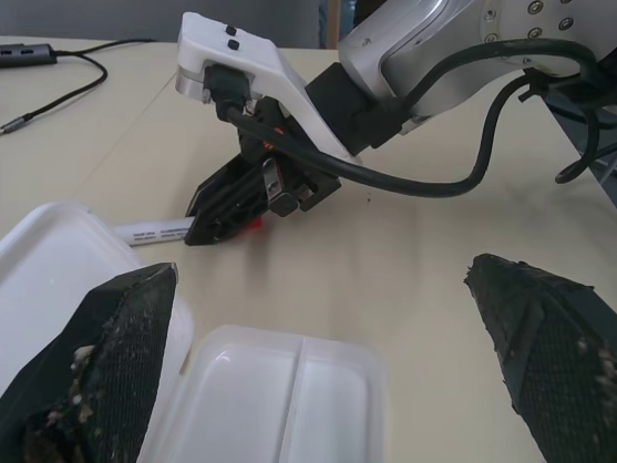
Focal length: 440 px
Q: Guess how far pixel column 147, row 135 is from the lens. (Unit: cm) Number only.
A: 38.5
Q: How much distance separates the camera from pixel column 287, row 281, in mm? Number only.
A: 255
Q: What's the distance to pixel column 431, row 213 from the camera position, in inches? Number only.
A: 12.0
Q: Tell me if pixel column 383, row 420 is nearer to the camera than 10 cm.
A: no
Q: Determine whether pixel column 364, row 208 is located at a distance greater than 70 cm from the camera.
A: no
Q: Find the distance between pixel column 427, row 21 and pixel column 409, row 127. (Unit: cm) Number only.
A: 5.4
